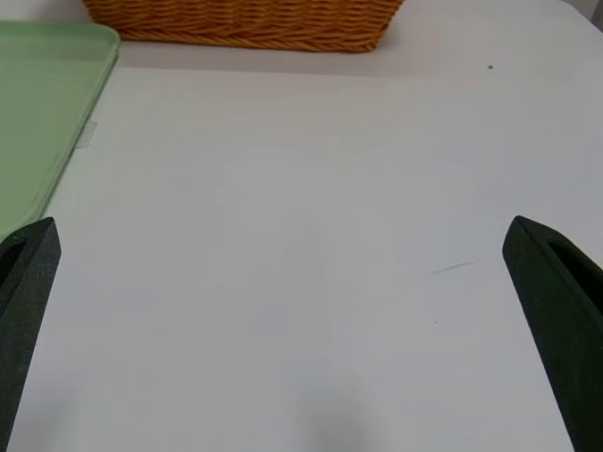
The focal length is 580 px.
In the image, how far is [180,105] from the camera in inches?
14.17

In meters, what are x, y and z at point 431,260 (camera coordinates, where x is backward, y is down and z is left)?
(-0.275, 0.016, -0.058)

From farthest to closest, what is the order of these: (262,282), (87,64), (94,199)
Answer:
(87,64)
(94,199)
(262,282)

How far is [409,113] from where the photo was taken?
1.243ft

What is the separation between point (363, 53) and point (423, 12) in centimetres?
10.8

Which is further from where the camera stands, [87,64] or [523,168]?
[87,64]

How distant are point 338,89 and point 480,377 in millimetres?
227

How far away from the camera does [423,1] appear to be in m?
0.543

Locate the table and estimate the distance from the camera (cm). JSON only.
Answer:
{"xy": [279, 203], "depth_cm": 29.5}

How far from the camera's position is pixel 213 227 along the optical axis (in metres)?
0.277

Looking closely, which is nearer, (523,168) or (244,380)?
(244,380)

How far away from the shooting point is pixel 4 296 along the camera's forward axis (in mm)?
86

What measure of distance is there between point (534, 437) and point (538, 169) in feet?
0.578

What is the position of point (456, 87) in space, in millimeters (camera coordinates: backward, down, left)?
(-411, -92, -103)

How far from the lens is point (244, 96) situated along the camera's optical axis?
0.377 meters

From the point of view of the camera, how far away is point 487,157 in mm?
347

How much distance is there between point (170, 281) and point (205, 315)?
0.024 metres

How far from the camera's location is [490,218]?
303mm
